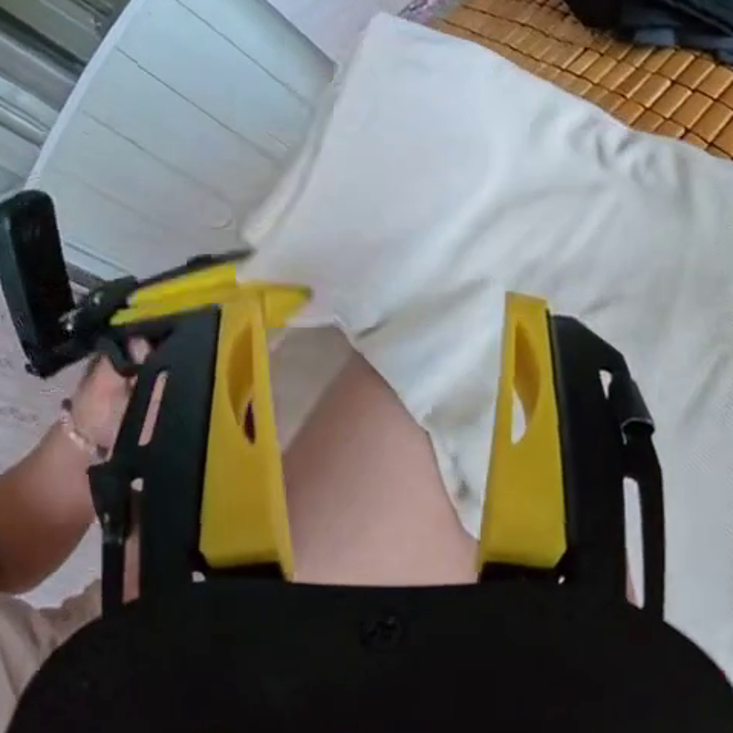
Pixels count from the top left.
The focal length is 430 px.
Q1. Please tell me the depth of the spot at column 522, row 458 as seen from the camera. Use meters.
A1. 0.075 m

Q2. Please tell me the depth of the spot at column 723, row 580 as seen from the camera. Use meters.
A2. 0.133 m

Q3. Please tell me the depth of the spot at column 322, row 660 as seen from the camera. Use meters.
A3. 0.047 m

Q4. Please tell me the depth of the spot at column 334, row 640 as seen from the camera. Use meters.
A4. 0.049 m

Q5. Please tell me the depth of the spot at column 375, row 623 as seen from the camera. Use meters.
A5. 0.051 m

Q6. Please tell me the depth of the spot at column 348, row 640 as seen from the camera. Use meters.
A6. 0.049 m

